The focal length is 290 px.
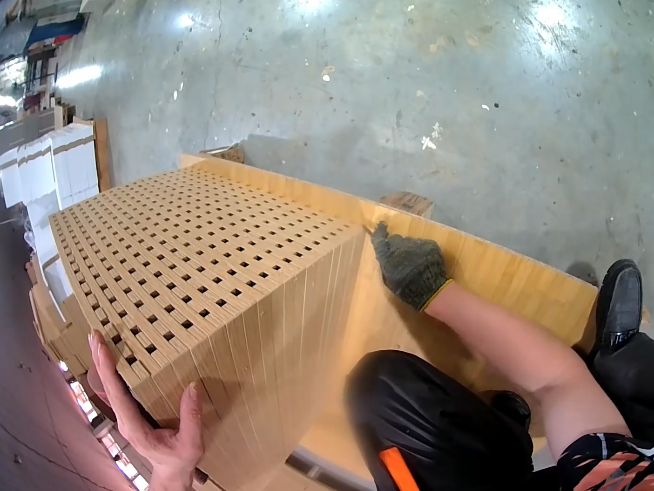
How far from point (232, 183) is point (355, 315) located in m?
0.38

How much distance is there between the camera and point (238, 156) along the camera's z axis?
74.0cm

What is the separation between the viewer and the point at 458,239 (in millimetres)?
397

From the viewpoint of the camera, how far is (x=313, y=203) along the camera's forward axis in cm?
51.8

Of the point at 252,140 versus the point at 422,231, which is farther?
the point at 252,140

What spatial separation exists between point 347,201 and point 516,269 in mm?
300

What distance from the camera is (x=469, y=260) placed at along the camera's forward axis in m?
0.40

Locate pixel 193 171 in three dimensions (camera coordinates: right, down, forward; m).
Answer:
(-0.338, -0.186, 0.645)

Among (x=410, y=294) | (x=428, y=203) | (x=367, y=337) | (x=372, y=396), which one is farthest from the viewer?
(x=367, y=337)

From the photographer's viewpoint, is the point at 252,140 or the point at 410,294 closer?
the point at 410,294

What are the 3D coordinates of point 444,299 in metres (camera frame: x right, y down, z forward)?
(0.157, 0.072, 0.357)

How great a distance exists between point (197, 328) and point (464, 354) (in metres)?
0.45

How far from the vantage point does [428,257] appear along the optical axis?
38.0 cm

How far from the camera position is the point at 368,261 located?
0.51 m

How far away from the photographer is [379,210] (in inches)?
17.74

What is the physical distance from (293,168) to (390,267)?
414 millimetres

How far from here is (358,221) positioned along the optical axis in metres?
0.48

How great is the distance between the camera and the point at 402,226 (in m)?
0.44

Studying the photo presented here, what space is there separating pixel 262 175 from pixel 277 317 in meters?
0.34

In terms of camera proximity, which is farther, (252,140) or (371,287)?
(252,140)

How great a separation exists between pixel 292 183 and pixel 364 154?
167 mm

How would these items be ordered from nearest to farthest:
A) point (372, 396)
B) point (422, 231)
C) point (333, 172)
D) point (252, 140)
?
point (372, 396) < point (422, 231) < point (333, 172) < point (252, 140)

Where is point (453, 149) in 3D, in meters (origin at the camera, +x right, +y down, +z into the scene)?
(0.231, -0.183, 0.474)
